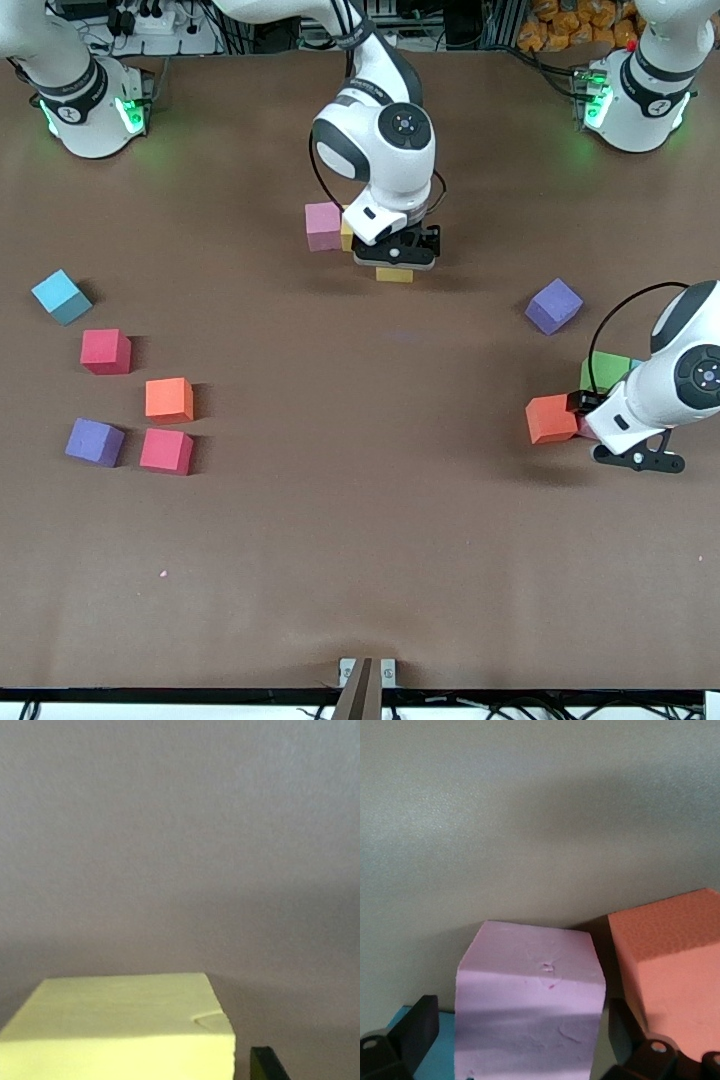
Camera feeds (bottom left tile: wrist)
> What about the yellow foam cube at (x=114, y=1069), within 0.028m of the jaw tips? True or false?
false
